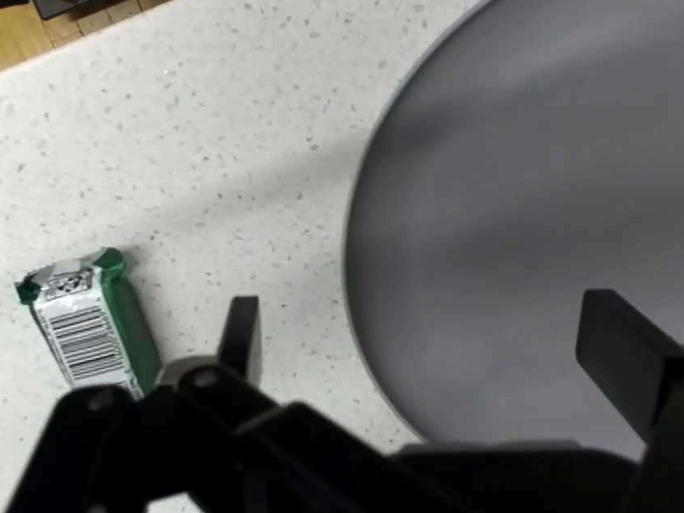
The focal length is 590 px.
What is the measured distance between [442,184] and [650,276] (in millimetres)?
112

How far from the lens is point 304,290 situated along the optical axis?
0.948 ft

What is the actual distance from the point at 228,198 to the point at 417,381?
12.9cm

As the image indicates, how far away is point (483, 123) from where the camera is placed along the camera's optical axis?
0.878ft

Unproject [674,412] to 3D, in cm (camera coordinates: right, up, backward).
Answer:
(5.1, -2.4, -9.5)

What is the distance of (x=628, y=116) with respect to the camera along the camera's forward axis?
0.271 metres

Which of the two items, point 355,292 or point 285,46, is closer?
point 285,46

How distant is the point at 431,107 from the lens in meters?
0.259

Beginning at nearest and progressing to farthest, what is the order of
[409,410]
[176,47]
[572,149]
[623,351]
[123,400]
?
[123,400] < [623,351] < [176,47] < [572,149] < [409,410]

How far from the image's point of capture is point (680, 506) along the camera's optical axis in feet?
0.249

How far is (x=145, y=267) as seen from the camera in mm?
280

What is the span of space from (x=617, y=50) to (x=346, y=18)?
11.8cm

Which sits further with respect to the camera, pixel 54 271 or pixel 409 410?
pixel 409 410

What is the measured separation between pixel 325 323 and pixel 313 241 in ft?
0.141

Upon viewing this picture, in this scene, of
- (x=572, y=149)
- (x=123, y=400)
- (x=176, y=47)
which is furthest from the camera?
(x=572, y=149)

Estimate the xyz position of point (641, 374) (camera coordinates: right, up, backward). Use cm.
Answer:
(6.5, -2.6, -13.3)

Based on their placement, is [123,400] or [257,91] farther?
[257,91]

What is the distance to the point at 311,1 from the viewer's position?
249 mm

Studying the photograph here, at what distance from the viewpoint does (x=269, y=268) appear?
0.284 m

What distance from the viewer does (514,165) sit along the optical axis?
0.274 m

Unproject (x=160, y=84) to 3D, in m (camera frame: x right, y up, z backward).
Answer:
(-0.079, 0.075, -0.255)

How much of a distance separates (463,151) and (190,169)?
0.124m

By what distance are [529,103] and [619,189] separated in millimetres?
60
